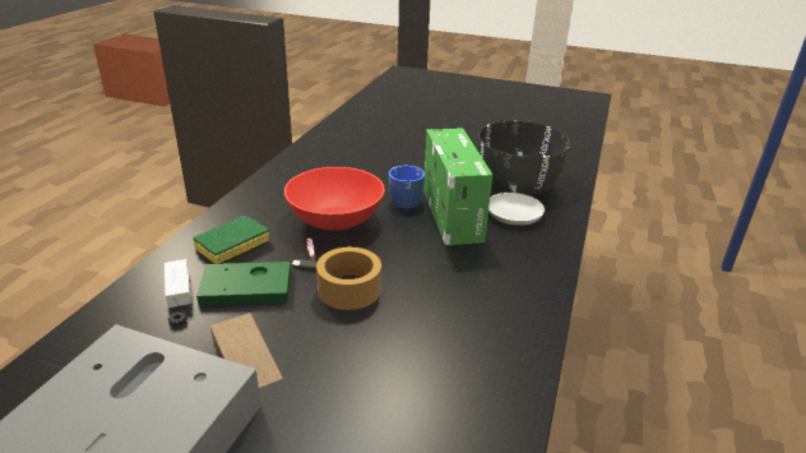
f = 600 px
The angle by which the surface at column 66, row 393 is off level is 0°.
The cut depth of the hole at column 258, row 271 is 0.8 cm.
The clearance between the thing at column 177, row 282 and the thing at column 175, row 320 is 2.3 cm.
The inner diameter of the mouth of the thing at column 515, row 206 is 10.7 cm.
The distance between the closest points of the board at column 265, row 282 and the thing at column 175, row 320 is 3.0 cm.
